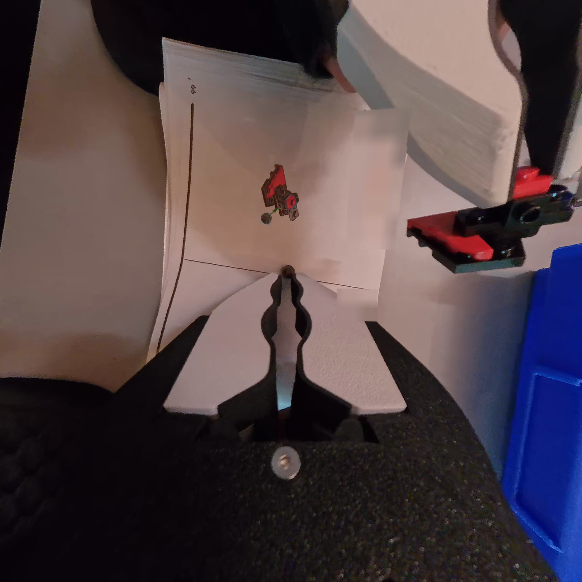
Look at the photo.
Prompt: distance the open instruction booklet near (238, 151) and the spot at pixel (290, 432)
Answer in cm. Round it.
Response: 17

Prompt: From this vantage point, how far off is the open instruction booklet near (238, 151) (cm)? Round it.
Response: 14

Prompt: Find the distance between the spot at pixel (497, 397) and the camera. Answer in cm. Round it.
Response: 16

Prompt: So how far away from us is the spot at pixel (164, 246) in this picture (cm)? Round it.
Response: 15

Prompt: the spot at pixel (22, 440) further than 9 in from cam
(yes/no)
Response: No.

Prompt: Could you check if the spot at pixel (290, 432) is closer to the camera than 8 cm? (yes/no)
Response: No.

